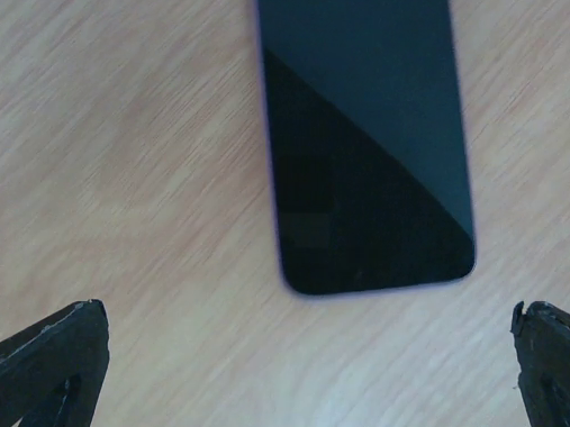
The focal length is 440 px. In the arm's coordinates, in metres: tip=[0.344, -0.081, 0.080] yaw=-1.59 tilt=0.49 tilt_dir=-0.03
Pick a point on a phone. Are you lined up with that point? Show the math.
Phone: pixel (371, 183)
Where the gripper would land: (310, 271)
Offset right in the picture ≈ 0.022 m
Offset up in the picture ≈ 0.031 m
Picture right, in the arm's axes = (cos(yaw), sin(yaw)) = (cos(-1.59), sin(-1.59)) = (-0.019, -1.000)
Picture up, in the arm's axes = (-sin(yaw), cos(yaw)) = (1.000, -0.019)
Move = offset right × picture right + offset up × picture up = 0.022 × (-0.019, -1.000) + 0.031 × (1.000, -0.019) = (0.031, -0.023) m
Goal = tip + move = (0.344, -0.081) + (0.031, -0.023) = (0.375, -0.104) m
Length of the move = √(0.031² + (-0.023)²) = 0.039 m
Lined up (within 0.02 m)? 0.039 ≥ 0.02, so no
